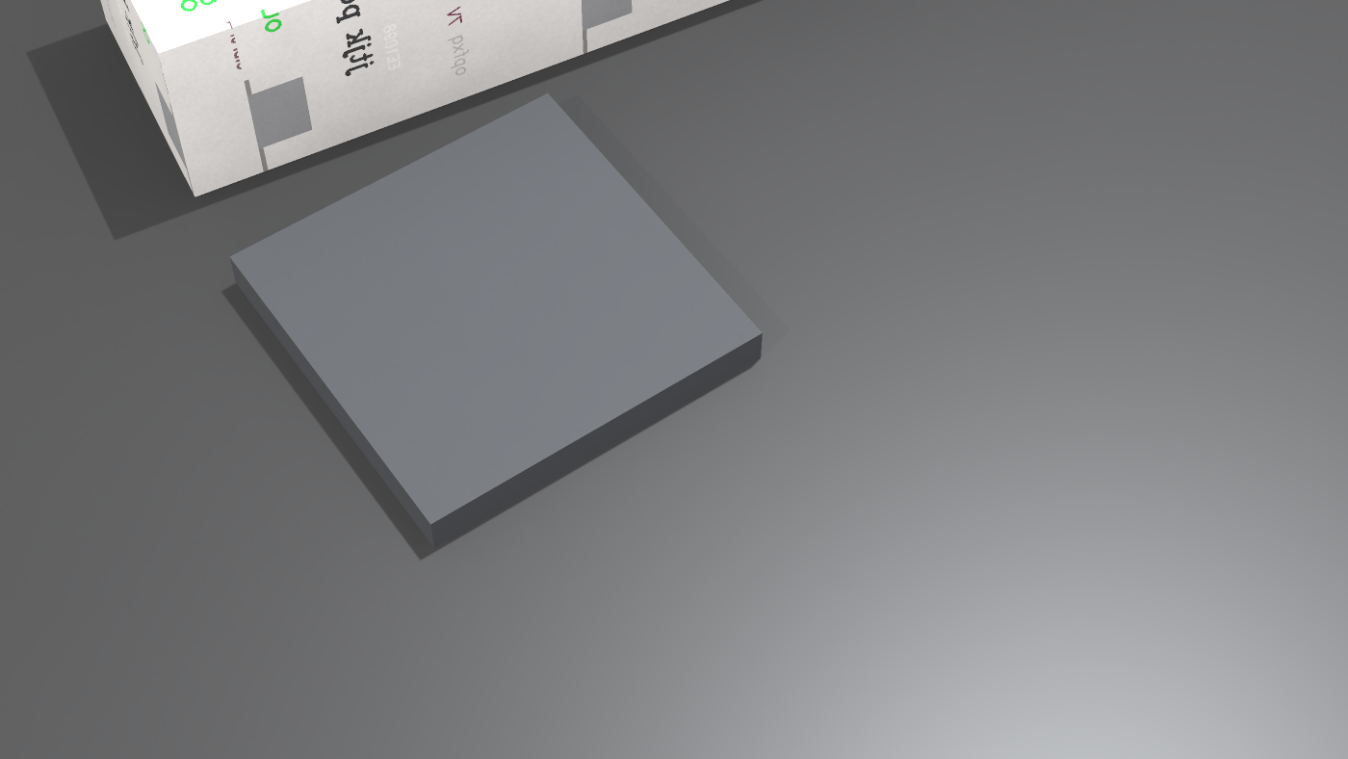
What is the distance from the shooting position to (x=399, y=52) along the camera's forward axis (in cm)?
40.8

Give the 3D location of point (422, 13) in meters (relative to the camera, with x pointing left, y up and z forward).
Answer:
(0.044, 0.064, 0.404)

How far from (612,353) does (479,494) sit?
3.4cm

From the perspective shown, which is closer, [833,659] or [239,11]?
[833,659]

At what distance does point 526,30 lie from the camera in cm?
42.0

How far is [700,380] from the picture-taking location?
0.39m

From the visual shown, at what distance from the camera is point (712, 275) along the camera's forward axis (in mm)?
404

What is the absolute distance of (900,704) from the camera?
0.36 m

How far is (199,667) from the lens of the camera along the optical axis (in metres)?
0.36

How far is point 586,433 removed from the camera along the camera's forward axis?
14.81 inches

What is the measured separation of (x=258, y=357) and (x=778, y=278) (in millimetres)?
90

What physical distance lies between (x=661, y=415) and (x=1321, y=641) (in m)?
0.11

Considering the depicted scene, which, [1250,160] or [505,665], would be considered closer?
[505,665]

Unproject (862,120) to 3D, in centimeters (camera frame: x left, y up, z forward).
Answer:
(-3.4, 4.7, 42.4)

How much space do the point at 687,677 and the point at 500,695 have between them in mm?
29

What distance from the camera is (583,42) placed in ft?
1.41

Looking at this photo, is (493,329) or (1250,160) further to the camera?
(1250,160)
